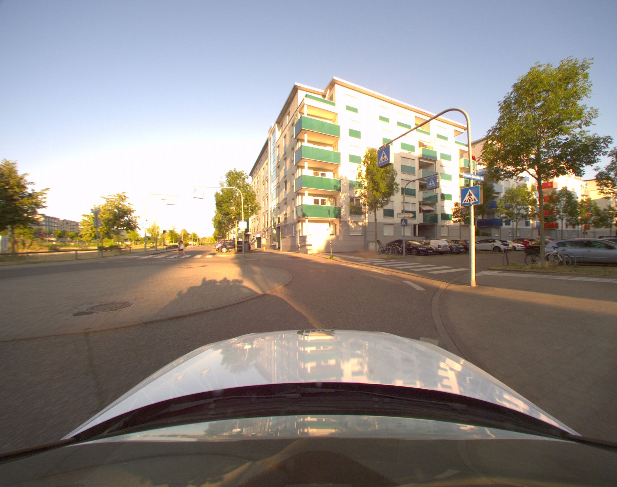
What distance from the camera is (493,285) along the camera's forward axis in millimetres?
7499

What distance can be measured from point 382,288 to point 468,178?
4.55 meters

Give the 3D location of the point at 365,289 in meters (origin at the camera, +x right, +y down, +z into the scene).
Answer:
(1.68, 1.50, 7.36)

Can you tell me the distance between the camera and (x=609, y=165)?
60.6ft

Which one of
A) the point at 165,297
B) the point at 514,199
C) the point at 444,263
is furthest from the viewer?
the point at 514,199

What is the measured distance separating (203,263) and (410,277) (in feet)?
43.8

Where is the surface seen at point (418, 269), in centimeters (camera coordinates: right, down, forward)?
(557, 143, 1216)

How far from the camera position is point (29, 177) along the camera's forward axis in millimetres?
16109

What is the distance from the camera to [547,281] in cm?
774

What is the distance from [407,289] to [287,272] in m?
5.75

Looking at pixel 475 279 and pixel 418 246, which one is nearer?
pixel 475 279

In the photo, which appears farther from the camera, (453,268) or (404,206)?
(404,206)

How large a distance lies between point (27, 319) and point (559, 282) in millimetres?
13960

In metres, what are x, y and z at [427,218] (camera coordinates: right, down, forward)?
(14.90, -3.09, 30.09)

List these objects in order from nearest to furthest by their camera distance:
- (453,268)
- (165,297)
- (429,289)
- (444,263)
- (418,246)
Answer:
(165,297) < (429,289) < (453,268) < (444,263) < (418,246)

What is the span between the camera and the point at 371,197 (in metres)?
18.5

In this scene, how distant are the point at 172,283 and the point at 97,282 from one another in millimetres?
3013

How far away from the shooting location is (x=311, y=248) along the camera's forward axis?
22988 mm

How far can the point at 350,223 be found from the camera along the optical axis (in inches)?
990

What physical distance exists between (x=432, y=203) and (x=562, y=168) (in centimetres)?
2141

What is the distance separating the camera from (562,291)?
20.2 ft

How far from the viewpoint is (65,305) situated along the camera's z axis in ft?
18.2

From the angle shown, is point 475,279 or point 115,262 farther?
point 115,262
